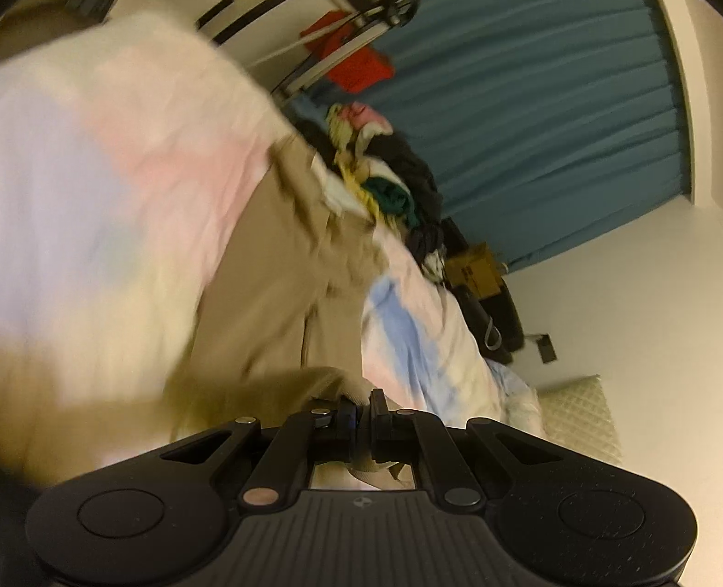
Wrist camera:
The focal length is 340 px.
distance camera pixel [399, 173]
1.34 m
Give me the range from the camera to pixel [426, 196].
1.43 m
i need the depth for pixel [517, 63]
1.29 m
